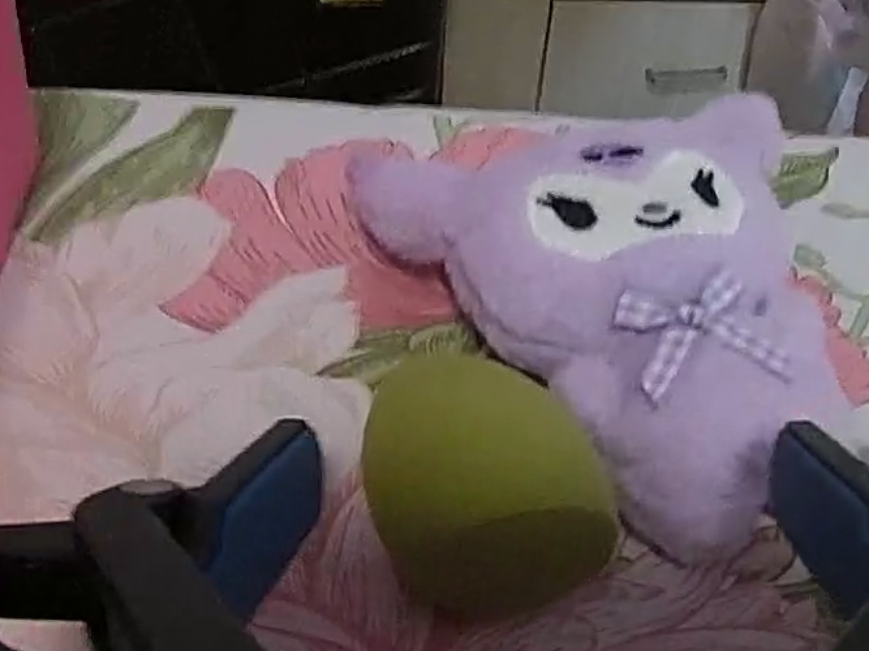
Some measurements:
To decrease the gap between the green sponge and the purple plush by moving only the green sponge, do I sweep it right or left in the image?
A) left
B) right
B
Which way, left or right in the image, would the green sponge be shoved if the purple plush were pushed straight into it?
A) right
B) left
B
